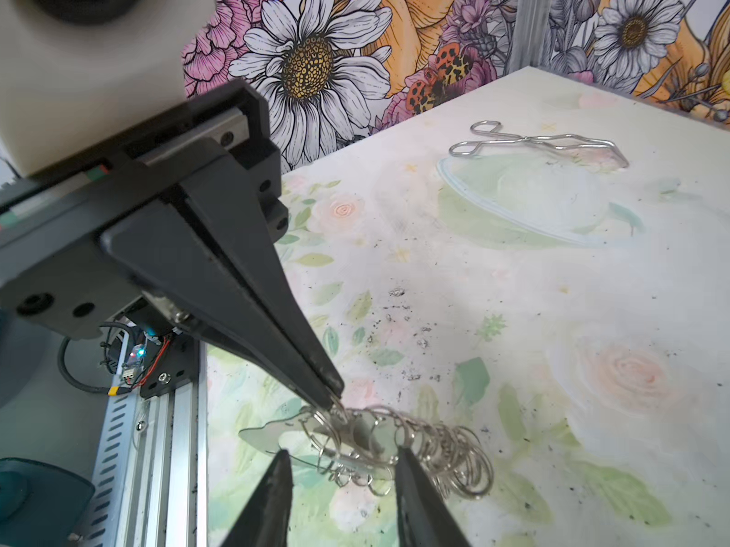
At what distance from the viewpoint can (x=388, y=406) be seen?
0.936 ft

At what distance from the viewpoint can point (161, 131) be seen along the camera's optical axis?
0.098m

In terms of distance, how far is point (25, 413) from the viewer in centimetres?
36.2

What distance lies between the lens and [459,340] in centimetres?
31.5

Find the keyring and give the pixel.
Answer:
(450,454)

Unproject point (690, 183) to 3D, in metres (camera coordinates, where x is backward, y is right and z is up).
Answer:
(-0.386, 0.371, 0.096)

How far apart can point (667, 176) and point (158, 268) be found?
53.5 cm

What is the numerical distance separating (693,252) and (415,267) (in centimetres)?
26.8

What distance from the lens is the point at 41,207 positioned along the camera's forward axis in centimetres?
7.7

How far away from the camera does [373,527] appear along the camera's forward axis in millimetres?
228

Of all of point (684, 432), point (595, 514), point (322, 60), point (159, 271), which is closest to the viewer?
point (159, 271)

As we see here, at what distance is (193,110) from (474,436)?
0.916 ft

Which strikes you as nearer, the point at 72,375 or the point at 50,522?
the point at 50,522

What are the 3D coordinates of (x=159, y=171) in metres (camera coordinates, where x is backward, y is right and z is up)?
(-0.090, -0.062, 0.029)

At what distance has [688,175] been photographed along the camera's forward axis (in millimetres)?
395

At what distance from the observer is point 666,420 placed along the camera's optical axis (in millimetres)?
243

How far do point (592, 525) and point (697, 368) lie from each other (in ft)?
0.497

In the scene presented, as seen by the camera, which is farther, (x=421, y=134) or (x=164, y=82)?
(x=421, y=134)
